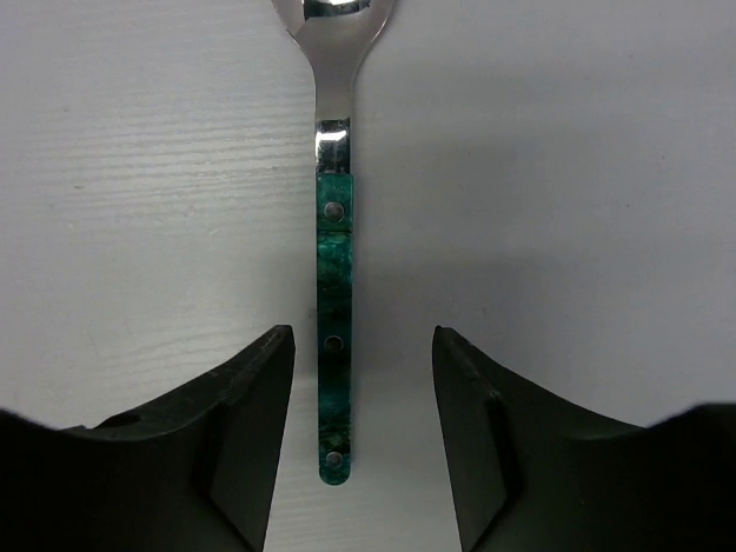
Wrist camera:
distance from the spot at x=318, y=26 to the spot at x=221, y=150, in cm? Approximately 5.0 cm.
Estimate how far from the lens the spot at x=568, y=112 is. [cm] I'd estimate 15.6 cm.
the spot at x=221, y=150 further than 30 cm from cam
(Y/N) N
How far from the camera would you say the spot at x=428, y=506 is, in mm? Approximately 184 mm.
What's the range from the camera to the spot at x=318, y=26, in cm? 13.5 cm from the camera.
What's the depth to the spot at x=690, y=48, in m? Depth: 0.154 m.
